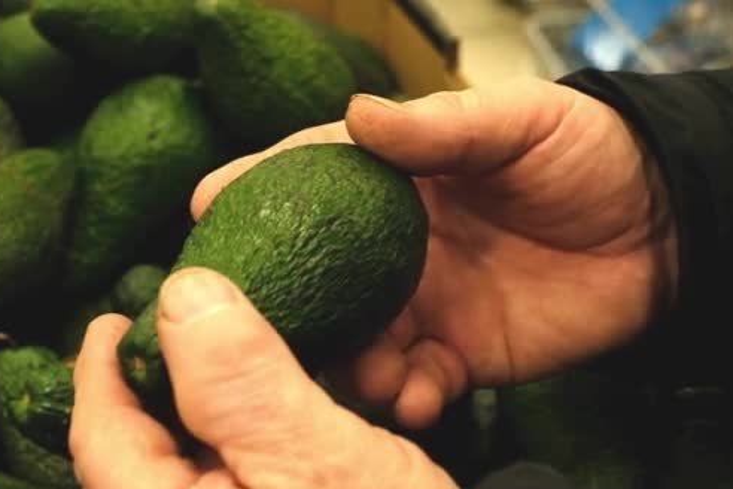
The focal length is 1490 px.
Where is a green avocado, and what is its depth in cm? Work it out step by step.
Location: (306, 254)
Endpoints: (118, 349), (416, 194)
Span in pixels = √((416 - 118)² + (349 - 194)²) = 336 px
True span ≈ 11.0 cm
Distance = focal length × true span / span in pixels = 1490 × 11.0 / 336 = 48.8 cm
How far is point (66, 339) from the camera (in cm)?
67.5
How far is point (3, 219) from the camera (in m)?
0.63
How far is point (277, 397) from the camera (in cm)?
43.6
